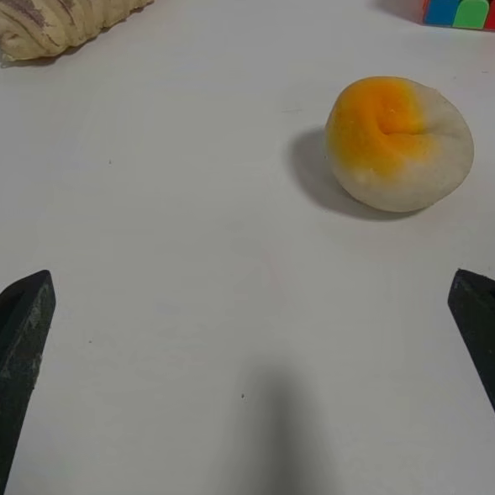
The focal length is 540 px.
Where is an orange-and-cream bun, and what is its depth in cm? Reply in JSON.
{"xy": [397, 142], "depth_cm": 22.0}
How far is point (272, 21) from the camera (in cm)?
35.4
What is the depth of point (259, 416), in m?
0.186
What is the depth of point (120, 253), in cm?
23.4
